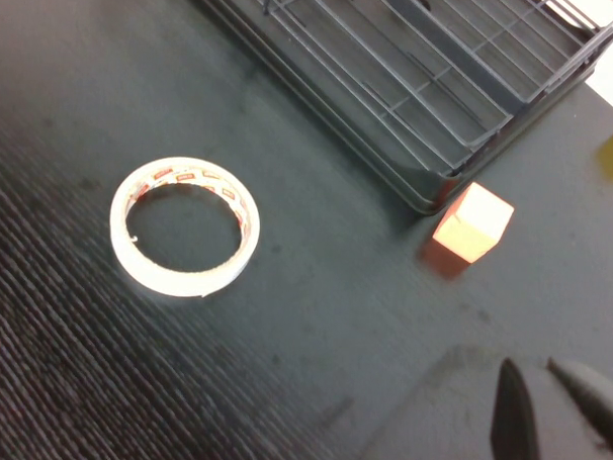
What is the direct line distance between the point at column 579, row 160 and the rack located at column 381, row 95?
19.5 centimetres.
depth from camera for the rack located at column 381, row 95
50.7 centimetres.
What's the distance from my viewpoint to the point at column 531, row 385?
10.1 centimetres.
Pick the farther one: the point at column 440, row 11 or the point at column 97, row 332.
The point at column 440, row 11.
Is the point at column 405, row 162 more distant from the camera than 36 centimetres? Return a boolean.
True
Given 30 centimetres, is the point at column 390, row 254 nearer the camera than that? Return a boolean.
False
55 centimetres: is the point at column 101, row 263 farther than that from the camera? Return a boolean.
False
